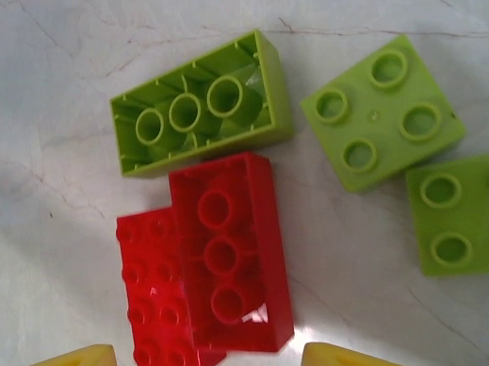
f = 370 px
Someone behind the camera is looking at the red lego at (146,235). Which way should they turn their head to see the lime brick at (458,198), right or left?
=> right
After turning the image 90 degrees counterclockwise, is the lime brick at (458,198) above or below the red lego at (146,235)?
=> above
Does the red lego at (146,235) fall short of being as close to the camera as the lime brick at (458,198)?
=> yes
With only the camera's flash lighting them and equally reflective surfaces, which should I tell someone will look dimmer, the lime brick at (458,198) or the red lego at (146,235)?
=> the red lego
